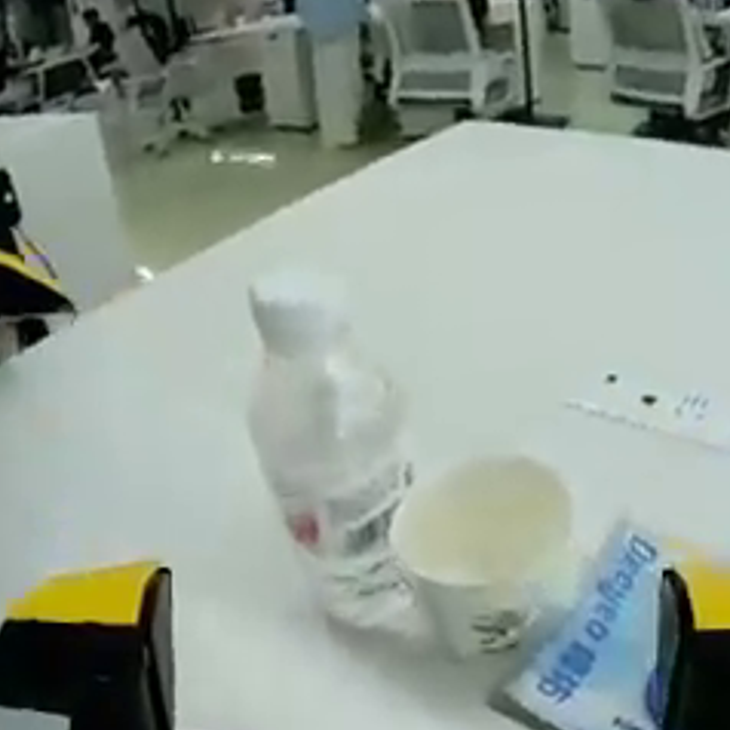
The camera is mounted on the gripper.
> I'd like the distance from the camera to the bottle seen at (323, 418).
223 millimetres
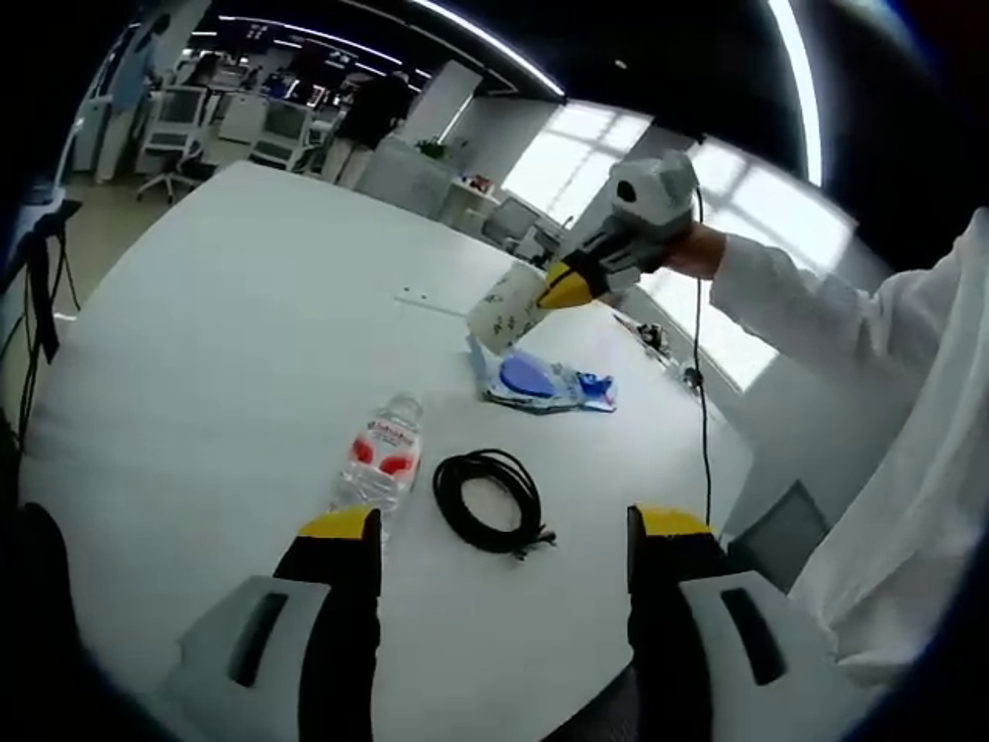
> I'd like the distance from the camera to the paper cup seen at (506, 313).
304 millimetres
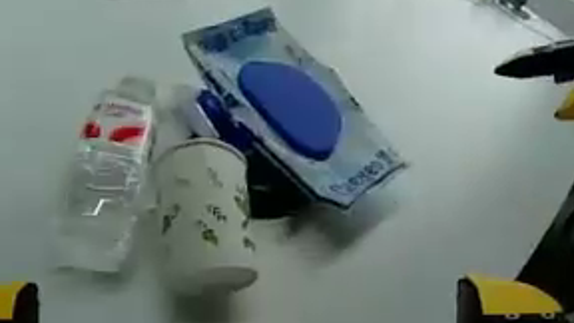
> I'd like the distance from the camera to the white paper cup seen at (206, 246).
220 millimetres
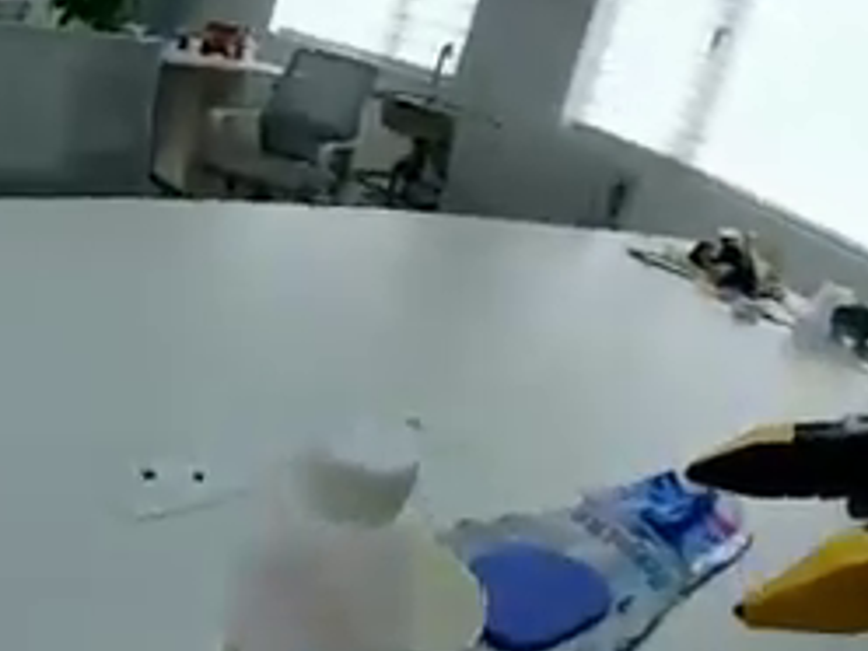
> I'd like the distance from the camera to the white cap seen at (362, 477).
200 millimetres
